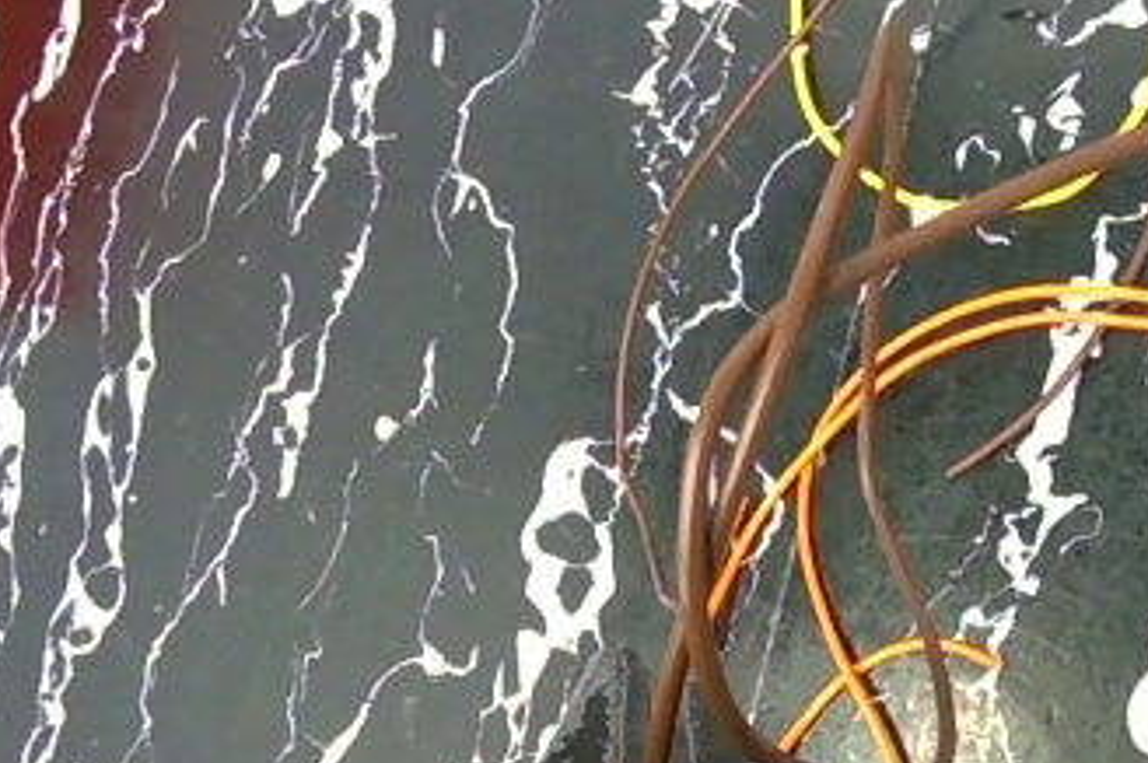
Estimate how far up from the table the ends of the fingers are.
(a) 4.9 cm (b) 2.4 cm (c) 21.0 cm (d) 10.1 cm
d

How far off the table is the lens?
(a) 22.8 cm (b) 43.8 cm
a

